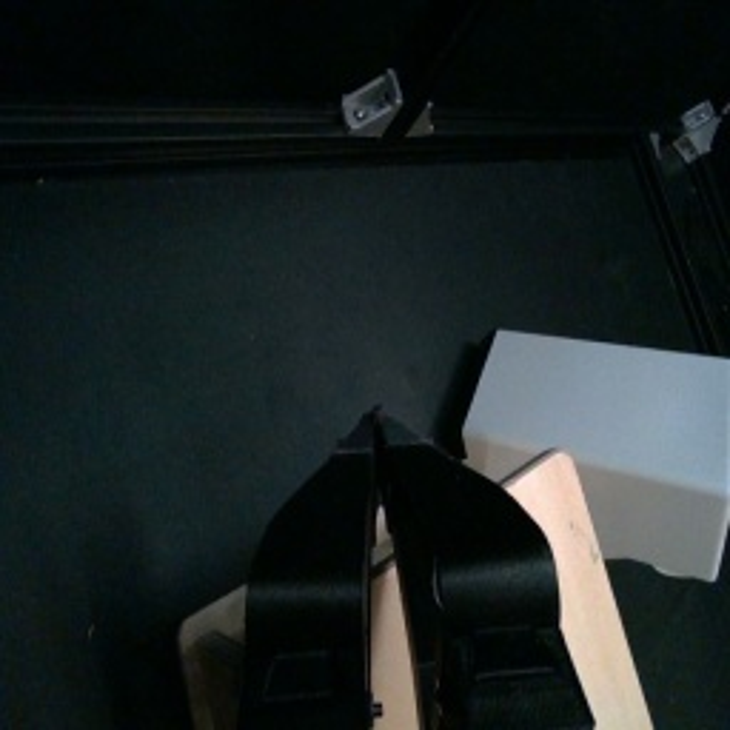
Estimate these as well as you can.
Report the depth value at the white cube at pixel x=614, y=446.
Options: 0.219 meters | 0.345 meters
0.219 meters

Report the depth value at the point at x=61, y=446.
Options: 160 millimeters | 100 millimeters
160 millimeters

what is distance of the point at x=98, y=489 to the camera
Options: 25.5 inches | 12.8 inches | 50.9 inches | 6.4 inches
6.4 inches

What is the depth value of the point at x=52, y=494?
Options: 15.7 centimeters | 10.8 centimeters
15.7 centimeters

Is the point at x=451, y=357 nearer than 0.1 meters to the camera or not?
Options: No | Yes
No

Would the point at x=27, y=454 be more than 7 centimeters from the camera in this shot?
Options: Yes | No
Yes

